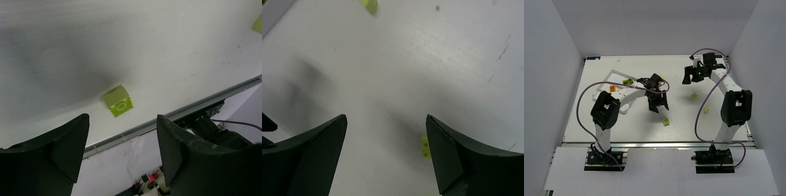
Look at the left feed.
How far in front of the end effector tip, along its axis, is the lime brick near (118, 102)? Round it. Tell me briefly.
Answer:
4 cm forward.
